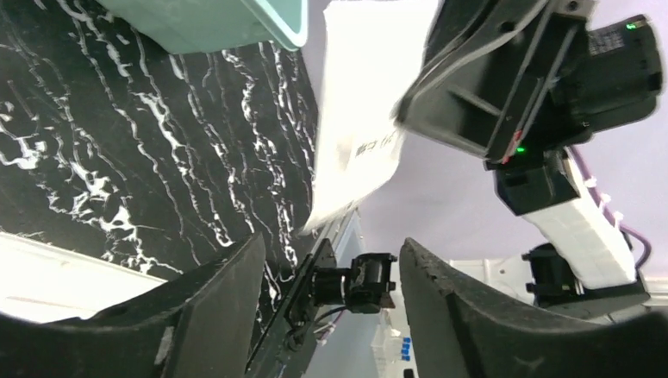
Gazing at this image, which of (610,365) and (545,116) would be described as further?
(545,116)

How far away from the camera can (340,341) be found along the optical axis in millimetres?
734

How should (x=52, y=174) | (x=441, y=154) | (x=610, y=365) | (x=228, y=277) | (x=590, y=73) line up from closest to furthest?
(x=610, y=365) < (x=228, y=277) < (x=590, y=73) < (x=52, y=174) < (x=441, y=154)

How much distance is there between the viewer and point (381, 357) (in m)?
0.943

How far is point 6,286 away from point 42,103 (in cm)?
12.9

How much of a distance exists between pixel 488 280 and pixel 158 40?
2.441 ft

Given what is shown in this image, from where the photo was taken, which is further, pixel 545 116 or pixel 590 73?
pixel 545 116

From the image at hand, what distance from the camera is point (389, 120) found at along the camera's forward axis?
152 mm

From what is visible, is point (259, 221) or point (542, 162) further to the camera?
point (259, 221)

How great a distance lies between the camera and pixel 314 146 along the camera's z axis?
711mm

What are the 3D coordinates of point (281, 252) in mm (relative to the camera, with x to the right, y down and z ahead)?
(-79, 95, 560)

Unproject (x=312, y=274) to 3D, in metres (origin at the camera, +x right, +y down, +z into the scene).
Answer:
(-0.036, 0.144, 0.632)

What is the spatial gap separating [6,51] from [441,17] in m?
0.285

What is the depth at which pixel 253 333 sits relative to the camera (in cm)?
47.3

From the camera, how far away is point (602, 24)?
0.585 m

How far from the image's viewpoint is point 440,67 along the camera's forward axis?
0.540ft

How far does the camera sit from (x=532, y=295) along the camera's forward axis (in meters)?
0.490

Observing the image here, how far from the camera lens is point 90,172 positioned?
0.296 meters

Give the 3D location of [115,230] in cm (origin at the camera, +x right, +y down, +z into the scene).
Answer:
(-18.4, 3.5, 31.1)

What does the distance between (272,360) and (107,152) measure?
1.136ft

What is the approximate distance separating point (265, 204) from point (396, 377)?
67.9 cm

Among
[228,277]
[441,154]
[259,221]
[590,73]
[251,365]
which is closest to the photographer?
[228,277]

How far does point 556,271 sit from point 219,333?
491mm
